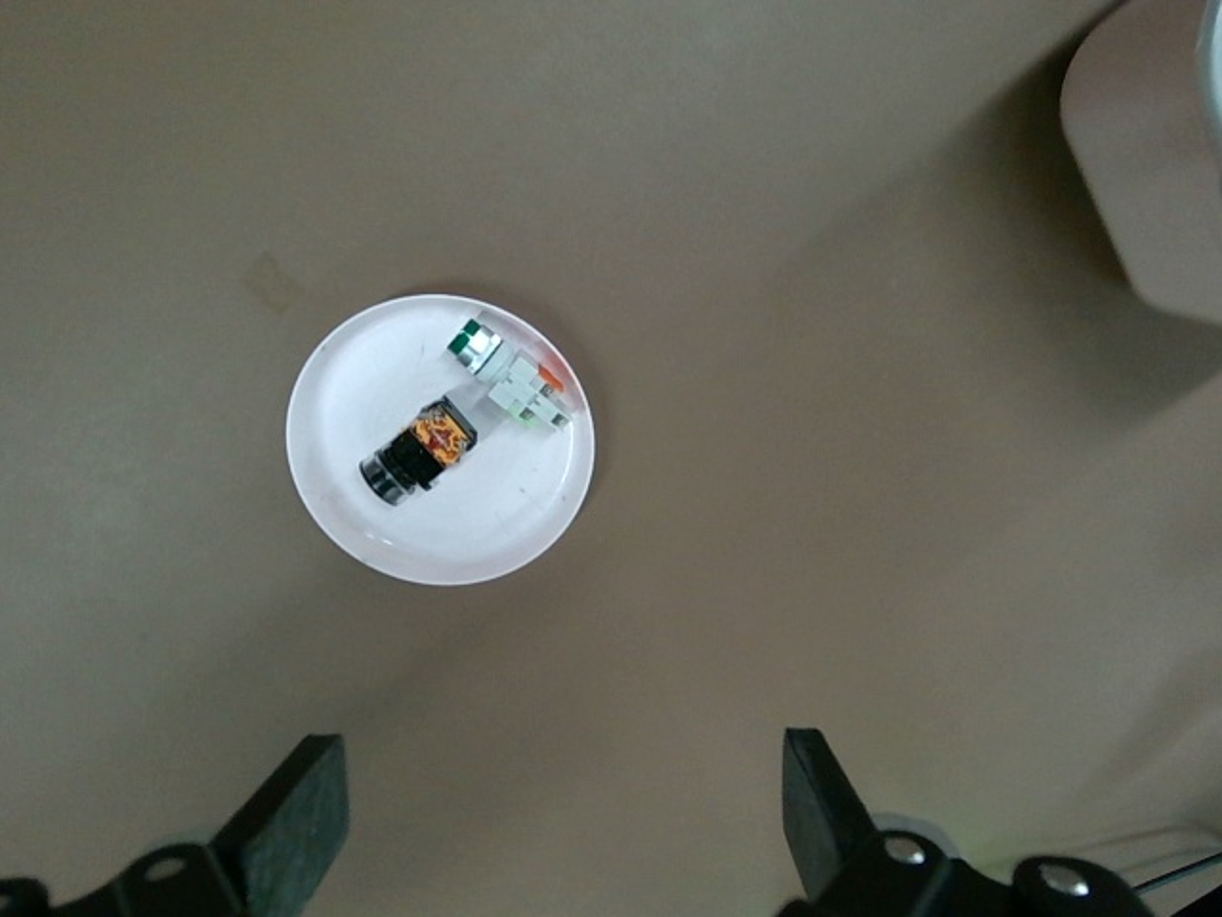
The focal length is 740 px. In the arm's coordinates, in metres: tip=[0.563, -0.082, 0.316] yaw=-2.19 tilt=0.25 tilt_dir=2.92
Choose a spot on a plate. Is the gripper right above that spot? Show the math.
Plate: at (487, 533)
Where the gripper would land: (549, 418)
Error right in the image ≈ -0.044 m
Error up in the image ≈ -0.086 m
Image right, in the arm's axes = (cos(yaw), sin(yaw)) = (cos(-2.19), sin(-2.19)) = (-0.580, -0.814)
Image up, in the arm's axes = (-sin(yaw), cos(yaw)) = (0.814, -0.580)
Move = error right × image right + error up × image up = -0.044 × (-0.580, -0.814) + (-0.086) × (0.814, -0.580) = (-0.044, 0.086) m
Goal = tip + move = (0.563, -0.082) + (-0.044, 0.086) = (0.519, 0.004) m
Length of the move = √((-0.044)² + 0.086²) = 0.097 m
Lined up (within 0.02 m)? 0.097 ≥ 0.02, so no
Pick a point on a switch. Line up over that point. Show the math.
Switch: at (419, 451)
Where the gripper would land: (549, 418)
Error right in the image ≈ -0.080 m
Error up in the image ≈ -0.019 m
Image right, in the arm's axes = (cos(yaw), sin(yaw)) = (cos(-2.19), sin(-2.19)) = (-0.580, -0.814)
Image up, in the arm's axes = (-sin(yaw), cos(yaw)) = (0.814, -0.580)
Move = error right × image right + error up × image up = -0.080 × (-0.580, -0.814) + (-0.019) × (0.814, -0.580) = (0.031, 0.076) m
Goal = tip + move = (0.563, -0.082) + (0.031, 0.076) = (0.594, -0.006) m
Length of the move = √(0.031² + 0.076²) = 0.082 m
Lined up before the move (within 0.02 m)? 0.082 ≥ 0.02, so no
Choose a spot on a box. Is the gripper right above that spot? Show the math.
Box: at (1154, 151)
Where the gripper would land: (549, 418)
Error right in the image ≈ 0.312 m
Error up in the image ≈ 0.139 m
Image right, in the arm's axes = (cos(yaw), sin(yaw)) = (cos(-2.19), sin(-2.19)) = (-0.580, -0.814)
Image up, in the arm's axes = (-sin(yaw), cos(yaw)) = (0.814, -0.580)
Move = error right × image right + error up × image up = 0.312 × (-0.580, -0.814) + 0.139 × (0.814, -0.580) = (-0.068, -0.335) m
Goal = tip + move = (0.563, -0.082) + (-0.068, -0.335) = (0.495, -0.417) m
Length of the move = √((-0.068)² + (-0.335)²) = 0.342 m
Lined up (within 0.02 m)? 0.342 ≥ 0.02, so no
